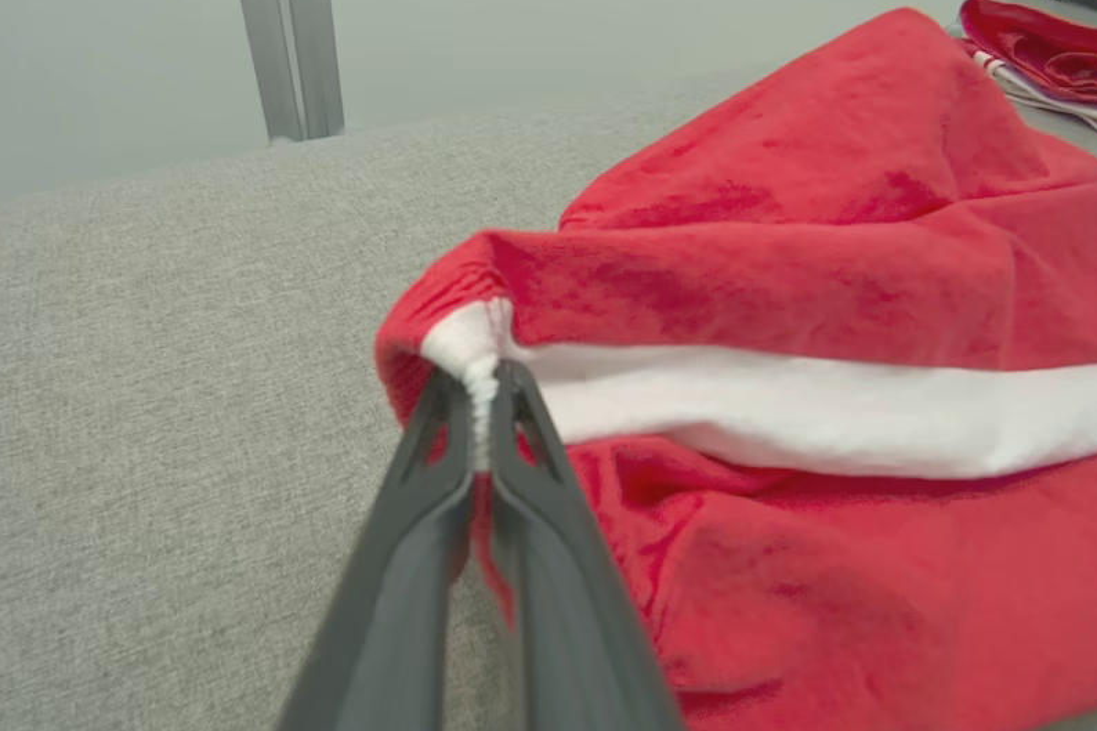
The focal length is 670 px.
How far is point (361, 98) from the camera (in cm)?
68.1
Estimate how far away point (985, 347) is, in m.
0.16
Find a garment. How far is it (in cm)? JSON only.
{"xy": [934, 362], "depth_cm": 15.5}
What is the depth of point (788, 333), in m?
0.14
